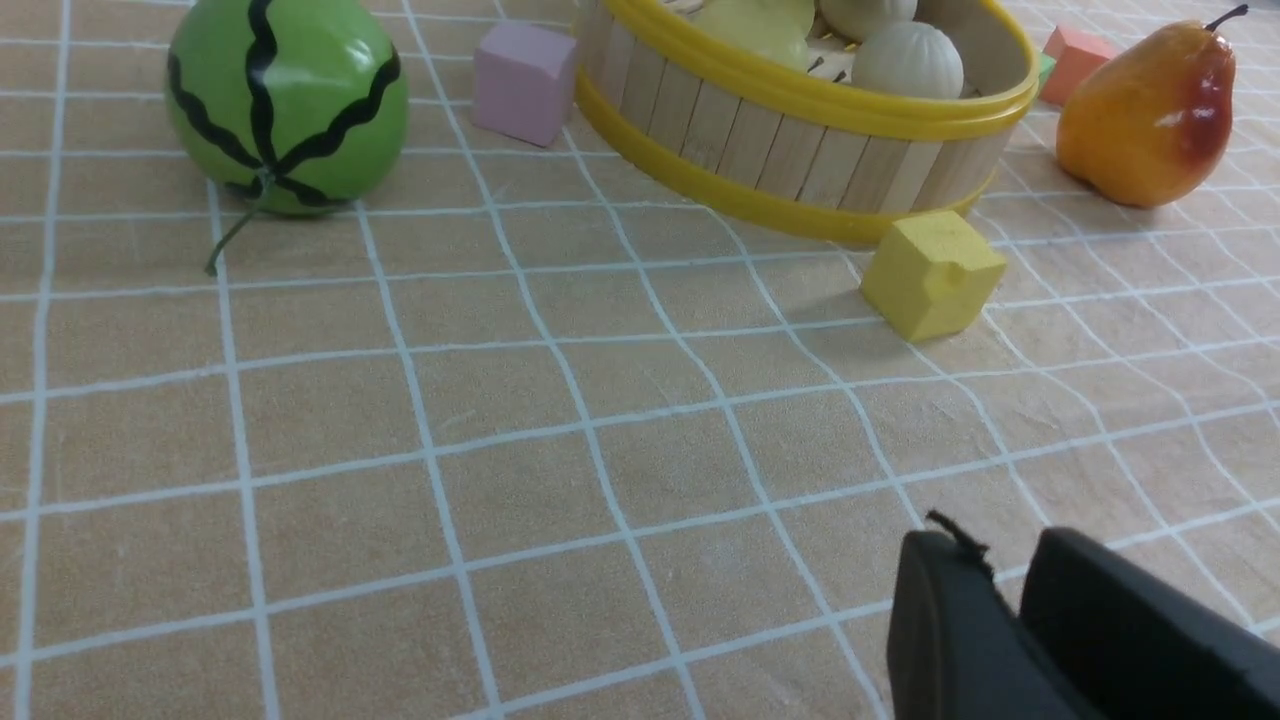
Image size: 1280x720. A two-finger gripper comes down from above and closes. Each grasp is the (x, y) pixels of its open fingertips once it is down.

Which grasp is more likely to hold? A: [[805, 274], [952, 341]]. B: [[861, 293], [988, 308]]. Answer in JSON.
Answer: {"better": "B", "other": "slips"}

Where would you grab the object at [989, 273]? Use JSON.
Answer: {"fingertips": [[850, 261], [993, 316]]}

